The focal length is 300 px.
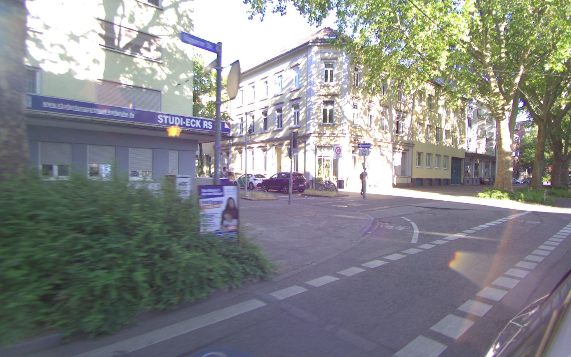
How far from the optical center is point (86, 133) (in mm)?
13581

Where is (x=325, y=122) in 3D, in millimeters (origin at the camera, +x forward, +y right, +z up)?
(26329, 3946, 4516)

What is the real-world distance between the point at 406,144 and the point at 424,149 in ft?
13.7

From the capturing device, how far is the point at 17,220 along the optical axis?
2.91 meters

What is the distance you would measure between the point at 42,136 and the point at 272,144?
20.2 m

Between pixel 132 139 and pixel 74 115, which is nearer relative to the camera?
pixel 74 115

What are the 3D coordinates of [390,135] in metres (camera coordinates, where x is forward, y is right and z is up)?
(30.67, 11.33, 3.93)

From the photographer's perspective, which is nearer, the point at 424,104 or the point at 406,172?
the point at 406,172

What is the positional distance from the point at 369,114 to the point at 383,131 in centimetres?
257

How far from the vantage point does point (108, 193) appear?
3.96 metres

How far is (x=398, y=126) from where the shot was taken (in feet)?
104

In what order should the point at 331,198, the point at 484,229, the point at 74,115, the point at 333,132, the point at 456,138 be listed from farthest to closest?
the point at 456,138, the point at 333,132, the point at 331,198, the point at 74,115, the point at 484,229

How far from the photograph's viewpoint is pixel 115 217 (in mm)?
3541

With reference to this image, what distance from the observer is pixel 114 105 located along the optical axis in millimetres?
13124

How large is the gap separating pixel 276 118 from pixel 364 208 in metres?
18.9

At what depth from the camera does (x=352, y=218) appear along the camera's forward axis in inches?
399

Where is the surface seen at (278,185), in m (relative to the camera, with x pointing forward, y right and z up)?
(23.65, -0.26, -0.78)

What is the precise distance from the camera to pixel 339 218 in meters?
10.1

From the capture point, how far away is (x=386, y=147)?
30.3 meters

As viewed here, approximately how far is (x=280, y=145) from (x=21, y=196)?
26821mm

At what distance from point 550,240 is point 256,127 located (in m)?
28.1

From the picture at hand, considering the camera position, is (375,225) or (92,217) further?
(375,225)

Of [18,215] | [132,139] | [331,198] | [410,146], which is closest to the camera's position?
[18,215]
